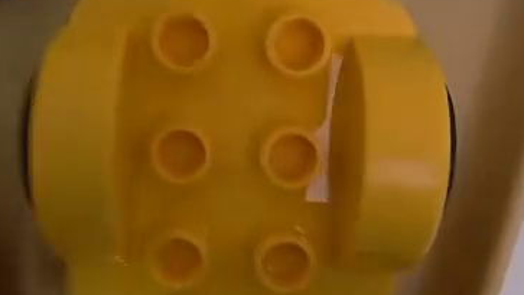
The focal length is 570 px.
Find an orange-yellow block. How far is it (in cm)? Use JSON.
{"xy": [240, 148], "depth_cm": 8.0}
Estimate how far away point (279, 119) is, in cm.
7.9
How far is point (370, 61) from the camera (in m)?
0.075
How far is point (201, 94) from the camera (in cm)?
7.9
